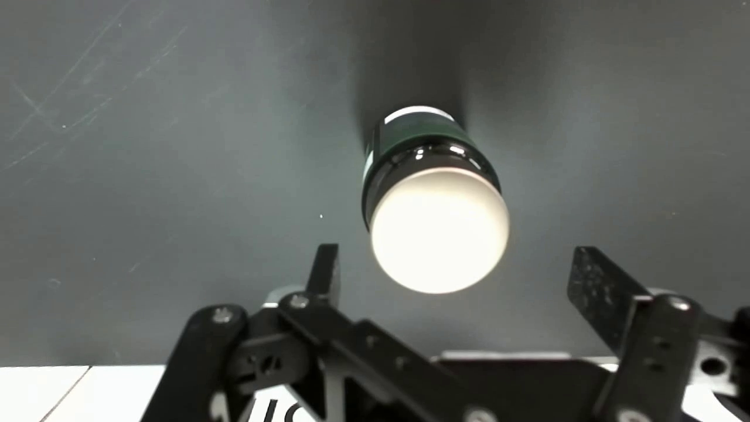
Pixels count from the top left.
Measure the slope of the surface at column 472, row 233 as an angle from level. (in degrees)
4 degrees
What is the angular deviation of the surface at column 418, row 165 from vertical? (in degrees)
4 degrees
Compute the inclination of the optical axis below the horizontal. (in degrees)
65 degrees
